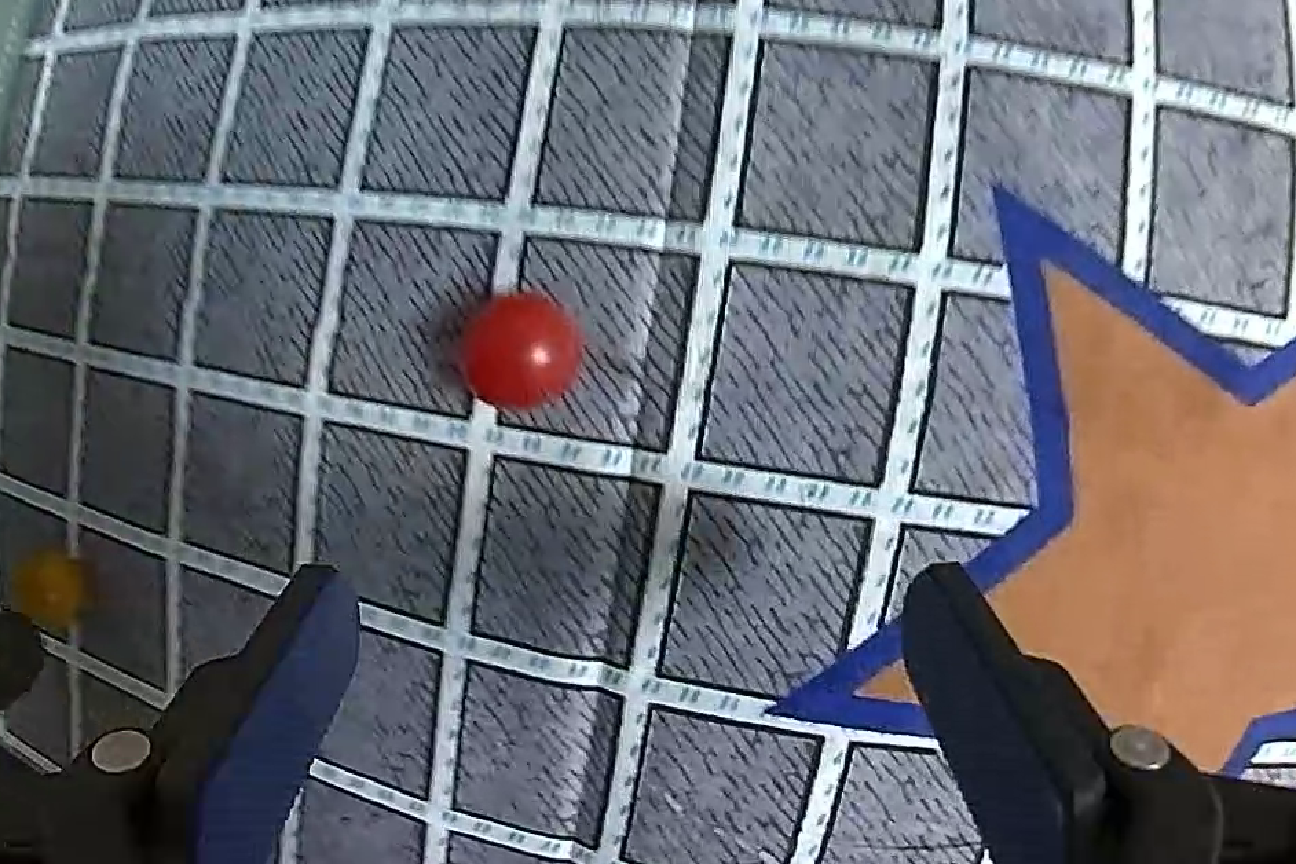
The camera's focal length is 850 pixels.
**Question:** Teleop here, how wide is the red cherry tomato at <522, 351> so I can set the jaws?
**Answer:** That'd be about 2.2 centimeters.

